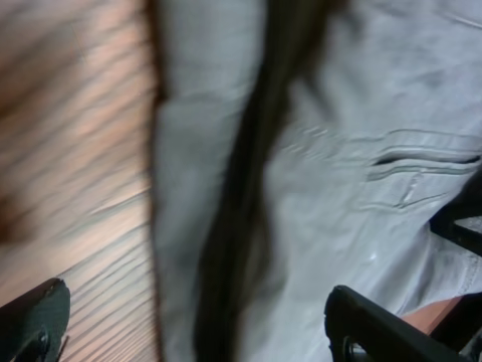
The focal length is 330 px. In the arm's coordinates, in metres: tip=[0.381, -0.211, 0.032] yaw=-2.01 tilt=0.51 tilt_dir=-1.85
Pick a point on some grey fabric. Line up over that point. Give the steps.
Grey fabric: at (403, 111)
Where the gripper would land: (146, 233)
Gap right in the image ≈ 0.148 m
Gap up in the image ≈ 0.038 m
Image right, in the arm's axes = (cos(yaw), sin(yaw)) = (cos(-2.01), sin(-2.01)) = (-0.425, -0.905)
Image up, in the arm's axes = (-sin(yaw), cos(yaw)) = (0.905, -0.425)
Move = gap right × image right + gap up × image up = 0.148 × (-0.425, -0.905) + 0.038 × (0.905, -0.425) = (-0.029, -0.150) m
Goal = tip + move = (0.381, -0.211) + (-0.029, -0.150) = (0.352, -0.361) m
Length of the move = √((-0.029)² + (-0.150)²) = 0.153 m
Lined up already (within 0.02 m)? 0.153 ≥ 0.02, so no
